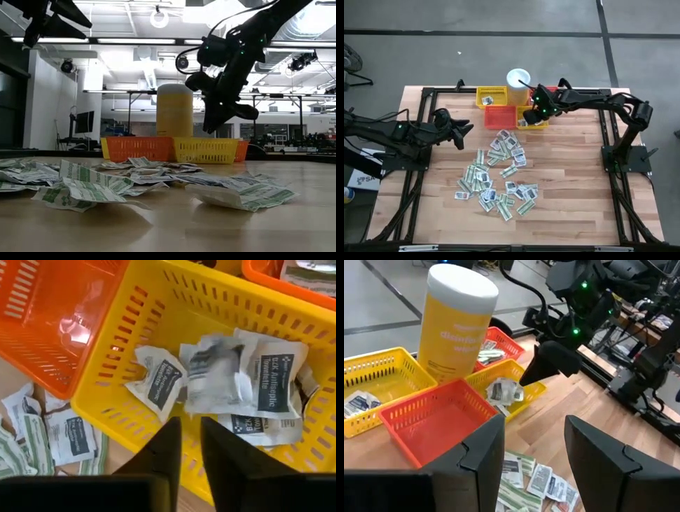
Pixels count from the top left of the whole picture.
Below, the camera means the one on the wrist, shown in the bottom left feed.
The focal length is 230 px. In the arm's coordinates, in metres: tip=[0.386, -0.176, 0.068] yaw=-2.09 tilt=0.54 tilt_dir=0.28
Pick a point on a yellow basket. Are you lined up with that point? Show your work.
Yellow basket: pixel (335, 434)
Spot straight below the gripper: (221, 411)
Offset right in the image ≈ 0.064 m
Offset up in the image ≈ -0.006 m
Image right, in the arm's axes = (cos(yaw), sin(yaw)) = (cos(-2.09), sin(-2.09)) = (-0.496, -0.868)
Image up, in the arm's axes = (-sin(yaw), cos(yaw)) = (0.868, -0.496)
Move = offset right × image right + offset up × image up = 0.064 × (-0.496, -0.868) + (-0.006) × (0.868, -0.496) = (-0.037, -0.053) m
New position = tip + move = (0.386, -0.176) + (-0.037, -0.053) = (0.349, -0.229) m
Distance to move = √((-0.037)² + (-0.053)²) = 0.065 m
Lined up (within 0.02 m)? 0.065 ≥ 0.02, so no
